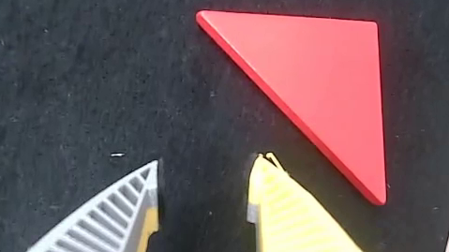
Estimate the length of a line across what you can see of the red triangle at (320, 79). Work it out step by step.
Real span ≈ 5.1 cm
Endpoints: (285, 113), (377, 24)
Apparent span = √((377 - 285)² + (113 - 24)²) = 128 px
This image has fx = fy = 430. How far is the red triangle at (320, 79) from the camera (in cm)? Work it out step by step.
Depth = focal length · real span / apparent span = 430 · 5.1 / 128 = 17.1 cm
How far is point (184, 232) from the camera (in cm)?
14.9
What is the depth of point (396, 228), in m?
0.158
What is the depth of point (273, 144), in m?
0.157
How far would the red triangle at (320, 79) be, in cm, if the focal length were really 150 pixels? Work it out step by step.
Depth = focal length · real span / apparent span = 150 · 5.1 / 128 = 6.0 cm
